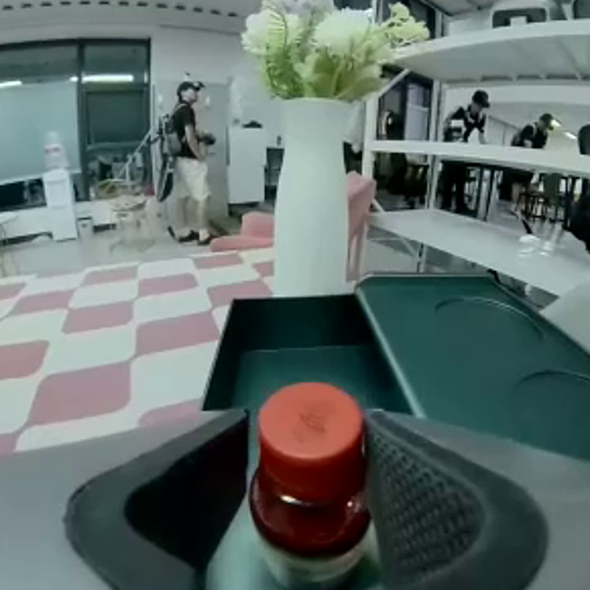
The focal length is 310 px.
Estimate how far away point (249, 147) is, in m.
4.101
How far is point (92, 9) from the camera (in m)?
2.795
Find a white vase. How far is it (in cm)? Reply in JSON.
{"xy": [308, 208], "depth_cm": 34.5}
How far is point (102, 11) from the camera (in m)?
2.869
